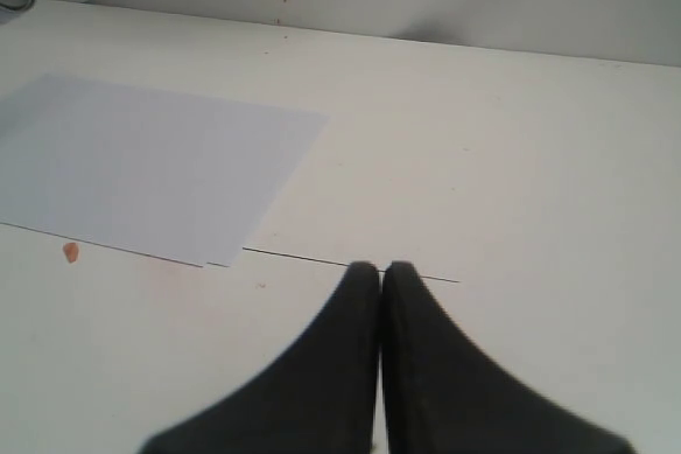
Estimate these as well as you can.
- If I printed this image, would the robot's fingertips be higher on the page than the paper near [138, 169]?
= No.
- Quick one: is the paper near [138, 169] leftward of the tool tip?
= Yes.
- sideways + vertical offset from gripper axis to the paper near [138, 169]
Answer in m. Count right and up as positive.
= [-0.184, -0.084]
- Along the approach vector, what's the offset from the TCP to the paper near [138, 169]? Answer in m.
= 0.334
